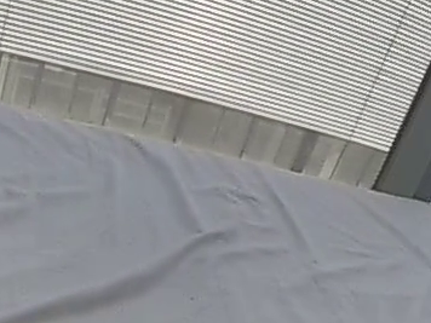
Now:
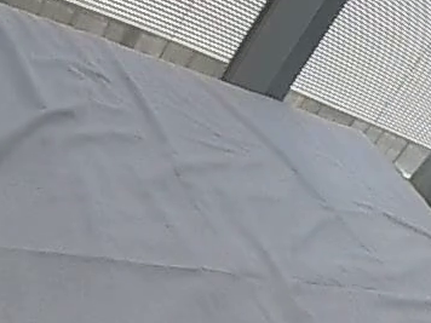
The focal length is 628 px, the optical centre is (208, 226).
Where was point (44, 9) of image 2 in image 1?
[206, 138]
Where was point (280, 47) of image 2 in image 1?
[424, 150]
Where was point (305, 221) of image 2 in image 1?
out of view
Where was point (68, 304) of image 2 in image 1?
out of view
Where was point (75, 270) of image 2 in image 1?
out of view
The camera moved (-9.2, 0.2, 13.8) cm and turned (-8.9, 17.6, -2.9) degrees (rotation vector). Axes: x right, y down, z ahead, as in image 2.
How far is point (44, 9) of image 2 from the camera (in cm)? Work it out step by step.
Same point in image 1: (206, 138)
Lens distortion: too large to triangulate
Depth: about 120.9 cm
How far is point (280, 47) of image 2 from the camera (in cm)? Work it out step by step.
Same point in image 1: (424, 150)
Lens distortion: too large to triangulate
Depth: about 147.3 cm
